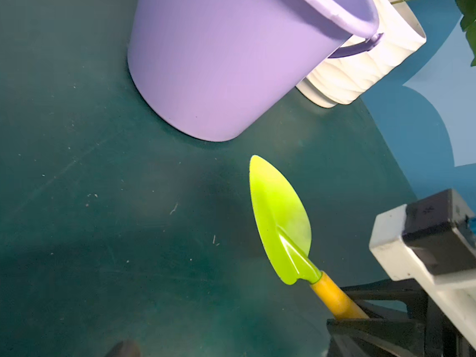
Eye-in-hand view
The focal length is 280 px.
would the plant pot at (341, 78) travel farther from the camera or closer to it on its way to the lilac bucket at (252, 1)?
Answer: Closer.
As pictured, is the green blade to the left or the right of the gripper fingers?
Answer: Right.
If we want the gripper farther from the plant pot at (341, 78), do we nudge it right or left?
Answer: Left.
